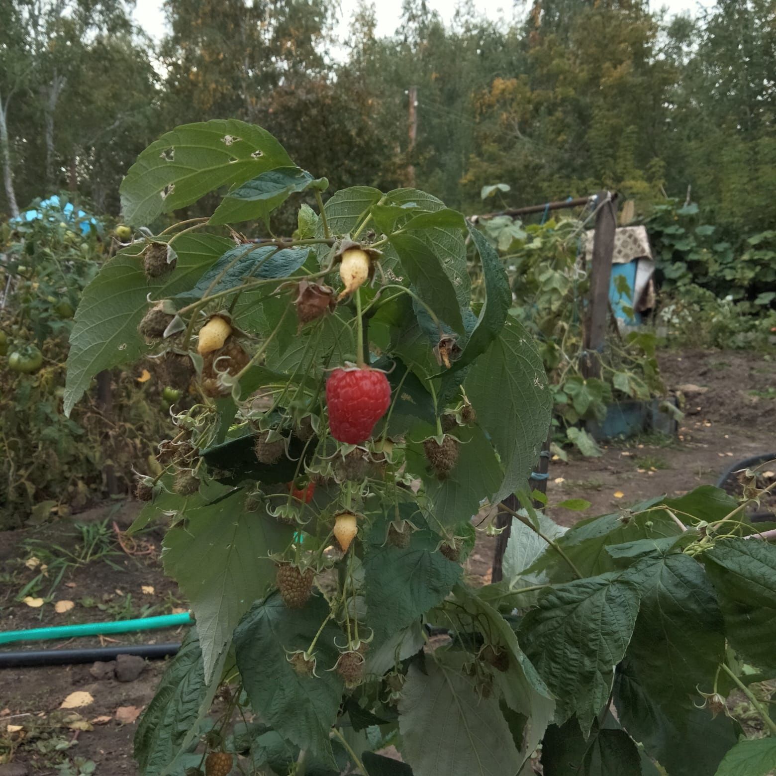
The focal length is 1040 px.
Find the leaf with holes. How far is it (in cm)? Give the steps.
Position in the image: (127, 308)
Endpoints: (64, 412), (198, 235)
Size in the image = √((198 - 64)² + (412 - 235)²) = 222 px
Real size ≈ 8.0 cm
Distance = focal length · real size / size in the image = 1040 · 8.0 / 222 = 37.5 cm
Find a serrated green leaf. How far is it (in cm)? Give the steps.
Position in the image: (223, 566)
Endpoints: (206, 679), (240, 491)
Size in the image = √((240 - 206)² + (679 - 491)²) = 191 px
Real size ≈ 7.2 cm
Distance = focal length · real size / size in the image = 1040 · 7.2 / 191 = 39.2 cm
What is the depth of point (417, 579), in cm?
38.6
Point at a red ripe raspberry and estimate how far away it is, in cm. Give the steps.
Position in the image: (356, 403)
Endpoints: (344, 441), (366, 368)
Size in the image = √((366 - 344)² + (441 - 368)²) = 76 px
Real size ≈ 2.6 cm
Distance = focal length · real size / size in the image = 1040 · 2.6 / 76 = 35.6 cm
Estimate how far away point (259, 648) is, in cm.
39.6
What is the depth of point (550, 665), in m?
0.393
